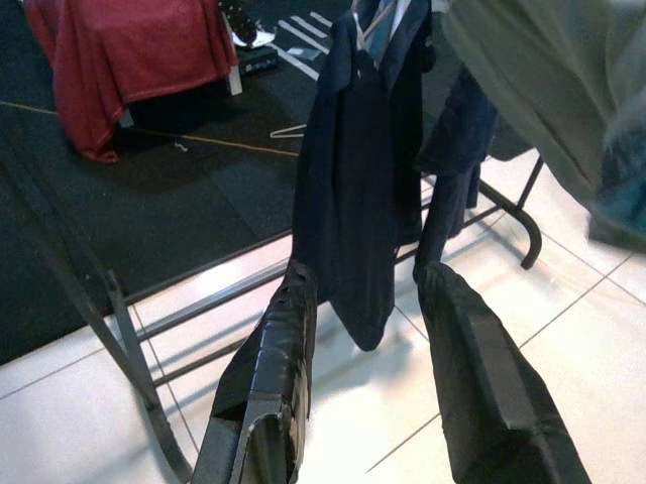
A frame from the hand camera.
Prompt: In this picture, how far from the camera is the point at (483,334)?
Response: 7.3 centimetres.

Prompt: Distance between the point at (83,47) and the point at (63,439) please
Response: 96.2 centimetres.

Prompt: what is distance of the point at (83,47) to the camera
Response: 108.9 centimetres.

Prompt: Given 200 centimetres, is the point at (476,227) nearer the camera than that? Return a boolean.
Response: True

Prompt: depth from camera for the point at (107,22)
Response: 105.7 centimetres.

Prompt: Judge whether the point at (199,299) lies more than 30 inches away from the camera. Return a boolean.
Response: True

